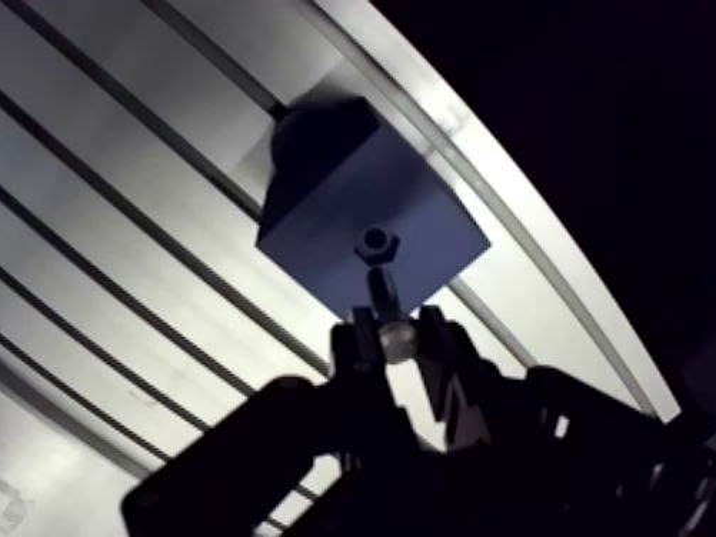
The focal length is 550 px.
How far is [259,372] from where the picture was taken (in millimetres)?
351

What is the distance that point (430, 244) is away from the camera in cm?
23.8

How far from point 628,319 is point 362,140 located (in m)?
0.251

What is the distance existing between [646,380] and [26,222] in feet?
1.497

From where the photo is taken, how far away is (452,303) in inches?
13.31

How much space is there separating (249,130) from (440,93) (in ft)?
0.337

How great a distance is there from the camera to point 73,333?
33.1cm

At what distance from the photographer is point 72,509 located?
1.301 feet

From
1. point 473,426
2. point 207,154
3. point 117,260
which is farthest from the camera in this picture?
point 117,260

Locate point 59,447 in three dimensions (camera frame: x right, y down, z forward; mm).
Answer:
(-227, 140, 361)

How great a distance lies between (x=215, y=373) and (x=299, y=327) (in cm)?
6.8

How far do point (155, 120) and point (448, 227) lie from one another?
16.5cm

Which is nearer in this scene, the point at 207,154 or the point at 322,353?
the point at 207,154

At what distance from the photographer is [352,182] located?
0.728ft

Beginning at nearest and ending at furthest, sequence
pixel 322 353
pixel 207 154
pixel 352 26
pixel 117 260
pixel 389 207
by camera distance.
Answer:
pixel 389 207 → pixel 352 26 → pixel 207 154 → pixel 117 260 → pixel 322 353

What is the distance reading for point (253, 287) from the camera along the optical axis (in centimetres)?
32.1

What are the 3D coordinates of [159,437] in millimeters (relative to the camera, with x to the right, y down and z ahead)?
(-145, 126, 373)

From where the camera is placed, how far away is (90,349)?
1.104 ft

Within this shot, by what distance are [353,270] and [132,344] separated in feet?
0.588

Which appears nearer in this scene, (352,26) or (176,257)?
(352,26)

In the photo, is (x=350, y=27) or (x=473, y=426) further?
(x=350, y=27)

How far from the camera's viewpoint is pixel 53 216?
0.288 meters

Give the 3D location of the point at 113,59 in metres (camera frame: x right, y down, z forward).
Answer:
(-0.125, -0.111, 0.252)
